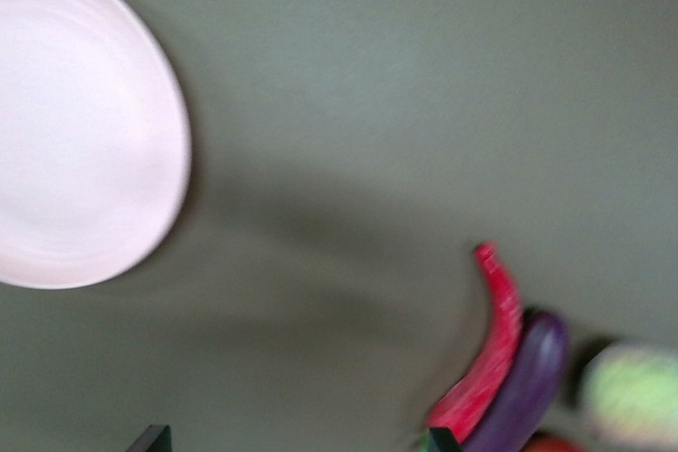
Q: Should a rope on the curved red chili pepper at (462, 406) be pulled rightwards to centre it in the frame?
a: no b: yes
A: a
Q: Seen from the wrist camera, should the robot steer its gripper left or right to approach the curved red chili pepper at (462, 406)?
a: right b: left
A: a
